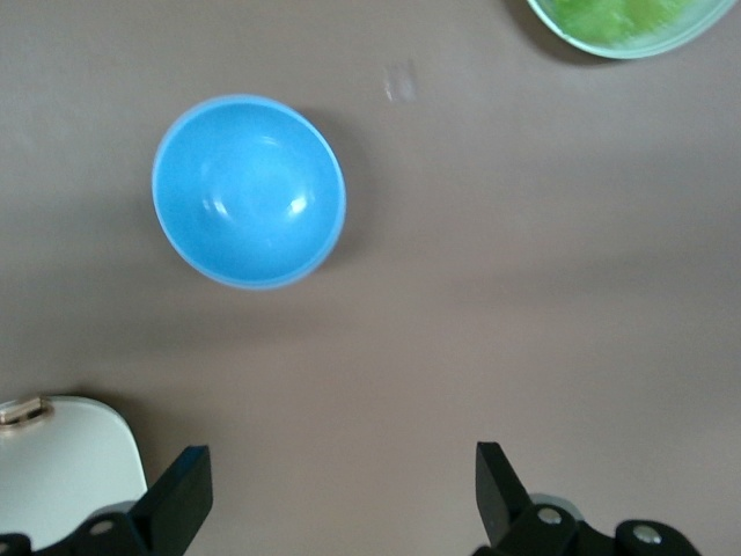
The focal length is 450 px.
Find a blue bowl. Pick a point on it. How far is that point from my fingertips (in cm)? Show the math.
Where the fingertips would meet: pixel (345, 452), depth ≈ 16.4 cm
Blue bowl: pixel (249, 192), depth ≈ 36.6 cm
Forward = object depth − fingertip depth = 36.6 − 16.4 = 20.2 cm
Right of the fingertips ≈ -9.1 cm
Down from the fingertips ≈ -13.6 cm
Distance = √(forward² + right² + down²) = √(20.2² + (-9.1)² + (-13.6)²) = 26.0 cm
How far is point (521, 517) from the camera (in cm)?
10.6
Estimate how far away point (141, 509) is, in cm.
11.5
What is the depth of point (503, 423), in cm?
45.6
